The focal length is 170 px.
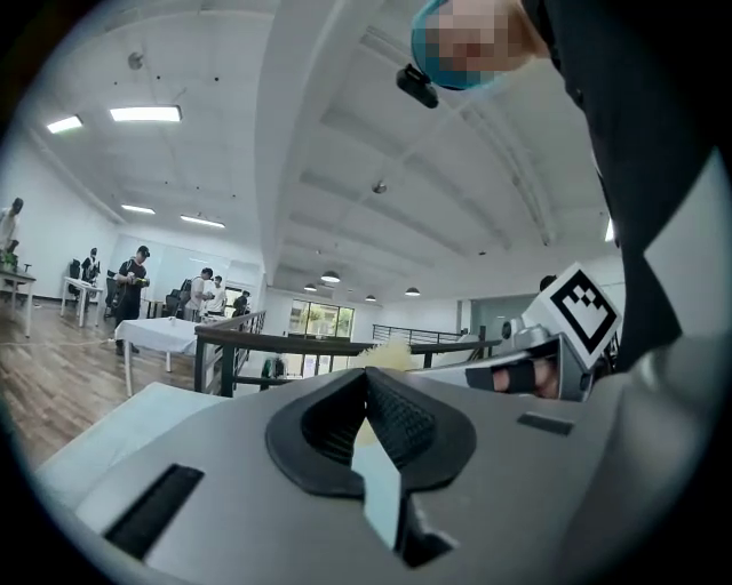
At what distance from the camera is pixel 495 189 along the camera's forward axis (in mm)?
2531

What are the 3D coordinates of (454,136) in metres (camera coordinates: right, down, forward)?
(1.283, -2.129, 1.806)

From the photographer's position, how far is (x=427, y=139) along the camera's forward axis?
6.516 ft

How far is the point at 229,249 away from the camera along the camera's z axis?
4.246m

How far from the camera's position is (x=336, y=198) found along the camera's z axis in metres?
3.504

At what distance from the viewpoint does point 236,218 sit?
415.5 cm

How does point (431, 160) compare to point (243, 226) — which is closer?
point (431, 160)

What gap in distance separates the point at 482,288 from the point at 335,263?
17.229ft

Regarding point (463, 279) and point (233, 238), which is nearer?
point (233, 238)

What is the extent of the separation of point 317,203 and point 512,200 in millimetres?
4260

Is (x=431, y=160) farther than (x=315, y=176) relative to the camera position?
No

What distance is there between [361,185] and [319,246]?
2.951 meters

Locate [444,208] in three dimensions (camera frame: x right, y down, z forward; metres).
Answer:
(1.799, -1.748, 3.465)

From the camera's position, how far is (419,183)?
289.5 centimetres

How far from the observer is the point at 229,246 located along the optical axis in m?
4.246

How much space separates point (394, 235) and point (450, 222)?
61.76 inches

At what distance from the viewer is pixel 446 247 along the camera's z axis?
195.42 inches

